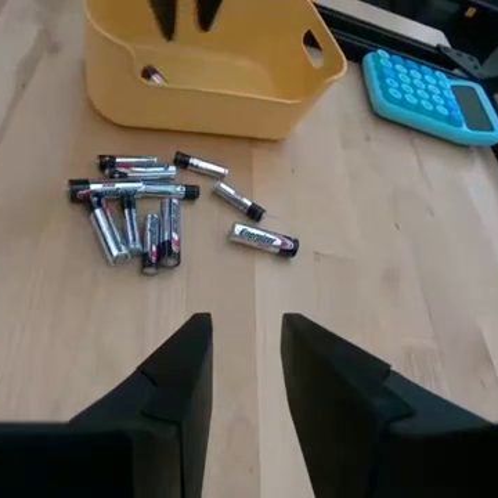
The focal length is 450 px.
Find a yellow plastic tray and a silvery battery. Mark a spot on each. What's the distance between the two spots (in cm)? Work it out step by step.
Yellow plastic tray: pixel (240, 69), depth ≈ 44.6 cm
Silvery battery: pixel (169, 226), depth ≈ 30.0 cm
Difference across the image ≈ 17.5 cm
Depth difference = 44.6 − 30.0 = 14.6 cm
Distance = √(difference across the image² + depth difference²) = √(17.5² + 14.6²) = 22.8 cm
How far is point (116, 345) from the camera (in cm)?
25.1
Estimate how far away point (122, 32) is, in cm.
39.7
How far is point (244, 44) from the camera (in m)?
0.439
